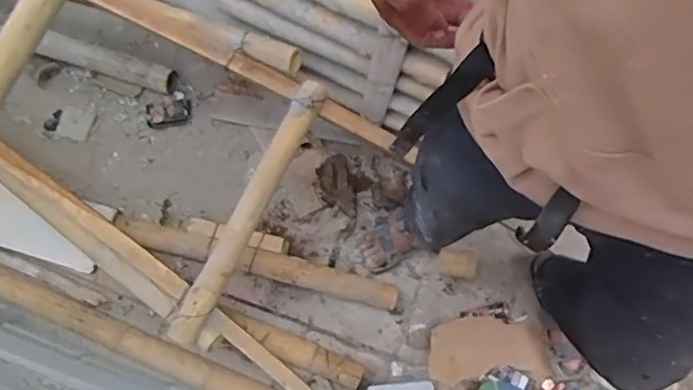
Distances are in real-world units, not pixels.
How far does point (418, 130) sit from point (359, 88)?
63.3 centimetres

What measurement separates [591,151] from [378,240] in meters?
0.982

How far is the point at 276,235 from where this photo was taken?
1.325 m

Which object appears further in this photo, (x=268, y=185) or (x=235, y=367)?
(x=235, y=367)

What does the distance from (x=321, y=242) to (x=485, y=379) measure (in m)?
0.468

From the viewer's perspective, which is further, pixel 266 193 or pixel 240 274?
pixel 240 274

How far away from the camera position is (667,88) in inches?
9.91

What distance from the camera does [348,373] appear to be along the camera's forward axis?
121.7 cm

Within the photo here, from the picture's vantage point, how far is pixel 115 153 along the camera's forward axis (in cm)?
140.3

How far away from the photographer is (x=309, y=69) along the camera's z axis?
3.989ft

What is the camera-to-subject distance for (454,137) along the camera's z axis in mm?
582

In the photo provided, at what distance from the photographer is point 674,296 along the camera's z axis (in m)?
0.574

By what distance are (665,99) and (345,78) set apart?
97.7 cm

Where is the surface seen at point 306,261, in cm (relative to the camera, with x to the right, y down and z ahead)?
(-8.9, 14.9, 128.7)

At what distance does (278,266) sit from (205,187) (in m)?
0.279

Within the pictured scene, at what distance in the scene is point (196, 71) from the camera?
1427 mm

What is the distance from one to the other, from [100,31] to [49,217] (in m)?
0.593

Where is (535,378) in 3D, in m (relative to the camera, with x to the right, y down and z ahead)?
(0.407, 0.397, 1.238)

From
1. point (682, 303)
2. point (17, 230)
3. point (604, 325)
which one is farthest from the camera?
point (17, 230)

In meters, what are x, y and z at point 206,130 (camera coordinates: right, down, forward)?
(-0.337, -0.156, 1.382)

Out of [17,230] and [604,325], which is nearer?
[604,325]

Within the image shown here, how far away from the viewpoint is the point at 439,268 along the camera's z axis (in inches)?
49.95

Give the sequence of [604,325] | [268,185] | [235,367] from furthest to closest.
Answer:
[235,367] → [268,185] → [604,325]
